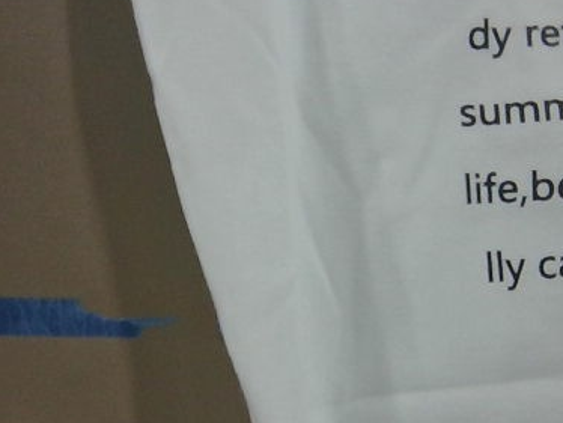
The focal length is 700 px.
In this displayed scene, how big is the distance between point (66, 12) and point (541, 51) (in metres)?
0.132

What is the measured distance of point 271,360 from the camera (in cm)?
16.4

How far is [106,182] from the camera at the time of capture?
18.5cm

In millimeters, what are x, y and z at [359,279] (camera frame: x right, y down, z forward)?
(21, 18, 190)

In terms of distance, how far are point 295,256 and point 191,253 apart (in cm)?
2.9

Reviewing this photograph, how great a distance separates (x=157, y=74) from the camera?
0.179 metres

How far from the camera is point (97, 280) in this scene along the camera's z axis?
0.598ft

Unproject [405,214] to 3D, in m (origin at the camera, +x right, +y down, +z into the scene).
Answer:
(0.034, 0.001, 0.194)

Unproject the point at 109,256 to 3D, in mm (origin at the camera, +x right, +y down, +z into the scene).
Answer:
(-45, 12, 183)

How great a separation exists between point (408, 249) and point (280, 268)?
1.62 inches

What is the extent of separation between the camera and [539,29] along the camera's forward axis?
202 mm

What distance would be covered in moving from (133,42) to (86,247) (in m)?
0.056

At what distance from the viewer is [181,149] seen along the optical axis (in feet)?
0.578

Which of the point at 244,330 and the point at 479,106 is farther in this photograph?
the point at 479,106

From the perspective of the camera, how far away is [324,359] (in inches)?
7.41

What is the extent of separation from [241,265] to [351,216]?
0.037 m

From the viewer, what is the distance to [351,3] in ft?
0.638

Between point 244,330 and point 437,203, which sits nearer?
point 244,330

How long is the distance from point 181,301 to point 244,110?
0.053 metres

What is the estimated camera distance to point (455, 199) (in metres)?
0.197
